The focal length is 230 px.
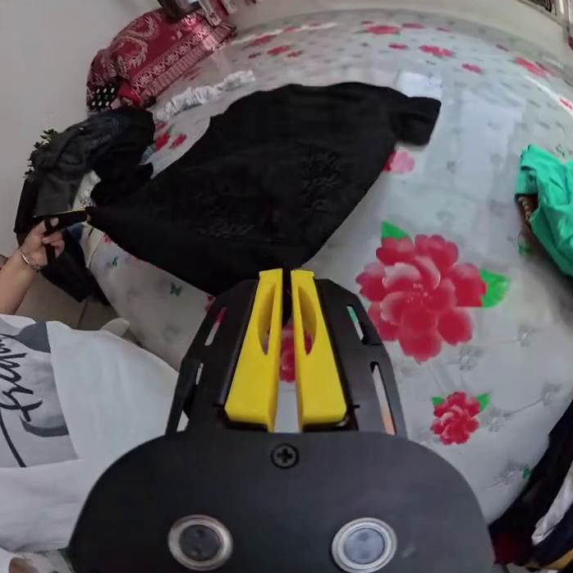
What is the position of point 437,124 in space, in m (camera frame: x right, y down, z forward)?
(0.355, -0.366, 0.384)

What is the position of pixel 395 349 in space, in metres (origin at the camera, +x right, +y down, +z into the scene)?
(0.153, 0.088, 0.298)

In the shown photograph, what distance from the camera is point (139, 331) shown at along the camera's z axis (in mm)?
451

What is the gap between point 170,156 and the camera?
0.662 metres

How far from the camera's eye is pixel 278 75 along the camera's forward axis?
64.6 centimetres

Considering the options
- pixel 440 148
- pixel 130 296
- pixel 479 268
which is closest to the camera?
pixel 479 268

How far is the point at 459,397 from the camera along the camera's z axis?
0.246 m

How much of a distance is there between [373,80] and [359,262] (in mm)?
607

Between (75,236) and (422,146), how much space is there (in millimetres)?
1073

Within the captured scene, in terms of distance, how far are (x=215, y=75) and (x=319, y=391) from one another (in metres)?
1.467

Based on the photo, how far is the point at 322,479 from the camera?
41mm

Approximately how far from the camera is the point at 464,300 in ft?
0.932

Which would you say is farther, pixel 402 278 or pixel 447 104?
pixel 447 104

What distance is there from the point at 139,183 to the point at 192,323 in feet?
1.879

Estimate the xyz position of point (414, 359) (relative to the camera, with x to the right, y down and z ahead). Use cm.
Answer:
(17.8, 10.1, 28.5)

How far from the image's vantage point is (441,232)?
32.5 cm

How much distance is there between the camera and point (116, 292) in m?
0.520

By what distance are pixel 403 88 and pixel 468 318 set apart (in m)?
0.623

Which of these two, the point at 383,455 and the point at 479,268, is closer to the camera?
the point at 383,455

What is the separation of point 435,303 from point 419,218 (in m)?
0.145

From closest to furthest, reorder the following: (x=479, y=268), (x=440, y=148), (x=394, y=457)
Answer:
1. (x=394, y=457)
2. (x=479, y=268)
3. (x=440, y=148)

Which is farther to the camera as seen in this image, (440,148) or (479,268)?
(440,148)

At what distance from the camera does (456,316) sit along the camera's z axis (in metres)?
0.282
